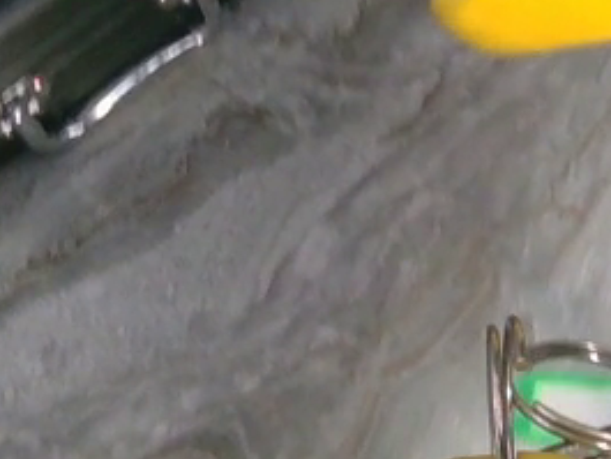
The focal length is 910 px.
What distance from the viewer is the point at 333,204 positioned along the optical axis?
36.0cm

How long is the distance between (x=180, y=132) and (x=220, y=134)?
0.02 metres

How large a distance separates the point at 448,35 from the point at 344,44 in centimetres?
4.9

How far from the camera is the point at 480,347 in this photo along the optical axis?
300 millimetres

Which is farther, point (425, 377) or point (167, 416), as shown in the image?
point (167, 416)

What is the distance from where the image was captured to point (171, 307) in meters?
0.36

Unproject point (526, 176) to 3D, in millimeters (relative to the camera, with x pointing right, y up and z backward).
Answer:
(83, 20, -332)

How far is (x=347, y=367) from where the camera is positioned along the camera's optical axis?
316 millimetres

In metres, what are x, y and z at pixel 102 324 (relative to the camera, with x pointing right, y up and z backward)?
(-0.075, -0.035, -0.369)

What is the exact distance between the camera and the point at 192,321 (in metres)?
0.35

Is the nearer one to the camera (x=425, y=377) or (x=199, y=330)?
(x=425, y=377)

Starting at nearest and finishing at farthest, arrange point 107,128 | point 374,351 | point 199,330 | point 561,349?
1. point 561,349
2. point 374,351
3. point 199,330
4. point 107,128

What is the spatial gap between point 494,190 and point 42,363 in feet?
0.60

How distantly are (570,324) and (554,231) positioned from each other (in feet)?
0.12

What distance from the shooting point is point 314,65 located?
411 mm

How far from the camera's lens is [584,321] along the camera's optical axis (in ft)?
0.95

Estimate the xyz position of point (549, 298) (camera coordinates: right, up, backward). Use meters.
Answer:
(0.082, -0.024, -0.300)

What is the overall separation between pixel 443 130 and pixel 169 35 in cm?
15.0

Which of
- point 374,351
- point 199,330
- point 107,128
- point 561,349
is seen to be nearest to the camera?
point 561,349

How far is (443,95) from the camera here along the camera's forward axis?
0.37 meters

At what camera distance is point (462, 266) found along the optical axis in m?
0.32

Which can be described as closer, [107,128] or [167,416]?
[167,416]

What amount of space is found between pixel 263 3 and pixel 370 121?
0.11 metres
